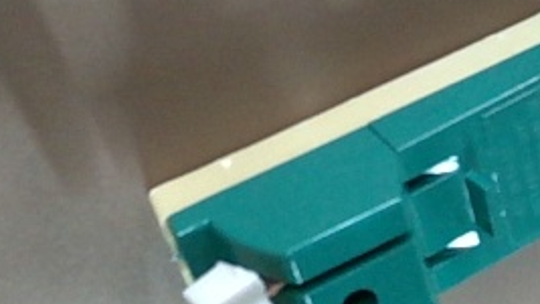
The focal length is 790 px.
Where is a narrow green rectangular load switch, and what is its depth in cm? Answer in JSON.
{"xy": [369, 207], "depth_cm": 16.0}
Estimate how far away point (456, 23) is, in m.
0.199
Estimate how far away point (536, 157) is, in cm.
18.5
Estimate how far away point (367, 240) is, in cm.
15.9
